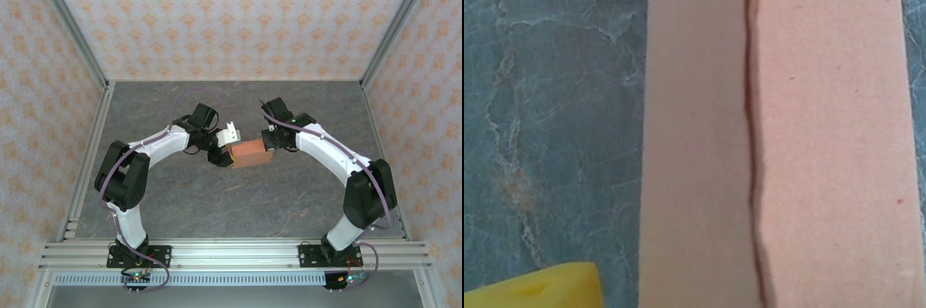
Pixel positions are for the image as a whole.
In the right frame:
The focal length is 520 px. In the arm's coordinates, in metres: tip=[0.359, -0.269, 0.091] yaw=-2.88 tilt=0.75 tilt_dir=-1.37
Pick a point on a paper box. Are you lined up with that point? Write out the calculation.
Paper box: at (805, 70)
Where the gripper would land if lowered vertically: (765, 287)
Error right in the image ≈ 0.007 m
Error up in the image ≈ 0.037 m
Image right, in the arm's axes = (cos(yaw), sin(yaw)) = (cos(-2.88), sin(-2.88)) = (-0.966, -0.259)
Image up, in the arm's axes = (-sin(yaw), cos(yaw)) = (0.259, -0.966)
Move = error right × image right + error up × image up = 0.007 × (-0.966, -0.259) + 0.037 × (0.259, -0.966) = (0.003, -0.038) m
New position = tip + move = (0.359, -0.269) + (0.003, -0.038) = (0.362, -0.307) m
Distance to move = √(0.003² + (-0.038)²) = 0.038 m
Lined up (within 0.02 m)? 0.038 ≥ 0.02, so no
